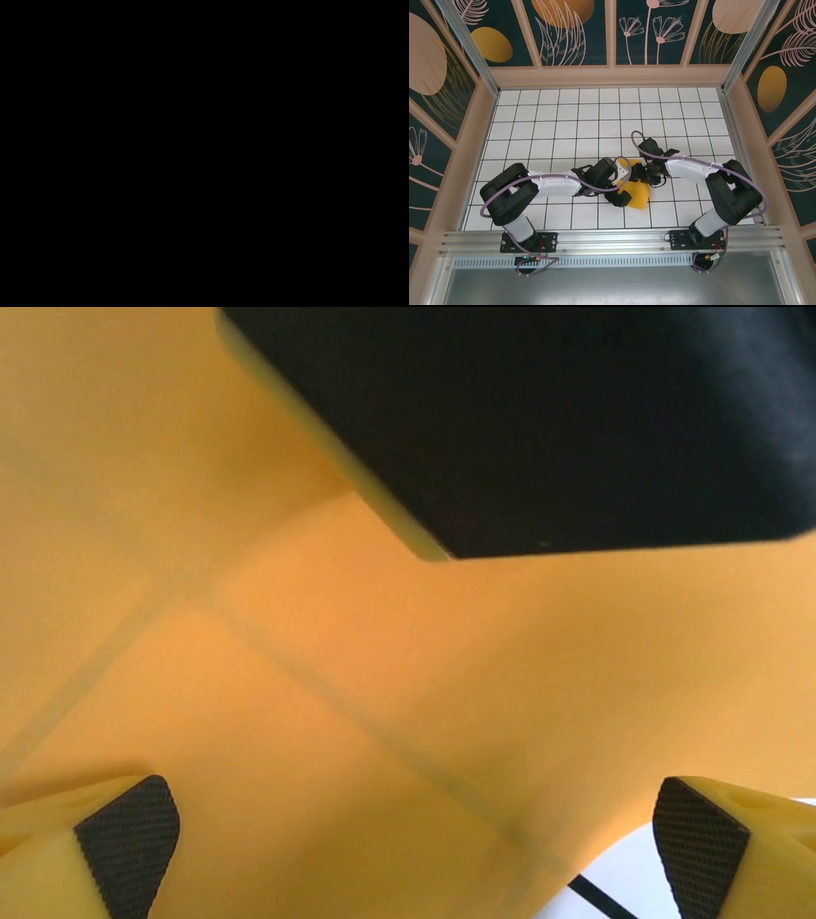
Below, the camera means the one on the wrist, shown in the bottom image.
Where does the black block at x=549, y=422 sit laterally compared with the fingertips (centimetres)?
Right by 1 centimetre.

